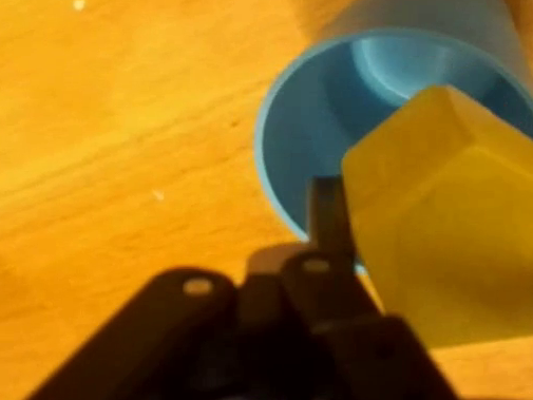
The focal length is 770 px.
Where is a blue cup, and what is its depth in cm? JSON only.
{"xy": [424, 32], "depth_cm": 17.6}
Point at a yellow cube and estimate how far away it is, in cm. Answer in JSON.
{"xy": [462, 201], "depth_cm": 13.1}
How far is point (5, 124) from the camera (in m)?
0.322
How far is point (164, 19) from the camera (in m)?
0.278
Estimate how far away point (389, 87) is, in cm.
26.3
